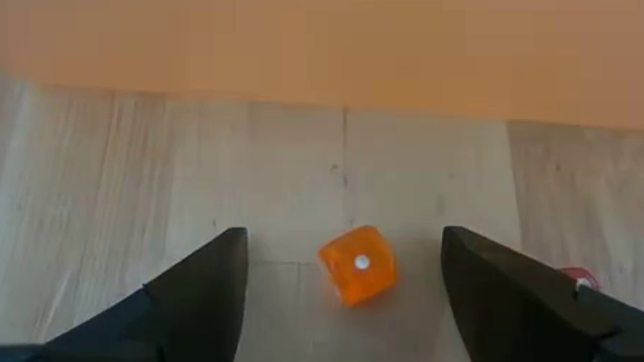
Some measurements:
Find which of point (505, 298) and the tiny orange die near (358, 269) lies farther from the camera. The tiny orange die near (358, 269)
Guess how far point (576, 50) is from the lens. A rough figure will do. Approx. 9 centimetres
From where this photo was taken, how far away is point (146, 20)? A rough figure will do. Approx. 9 centimetres
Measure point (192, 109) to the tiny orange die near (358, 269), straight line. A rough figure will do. Approx. 6 centimetres
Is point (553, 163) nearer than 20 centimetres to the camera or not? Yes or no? Yes
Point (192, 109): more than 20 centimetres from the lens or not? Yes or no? No
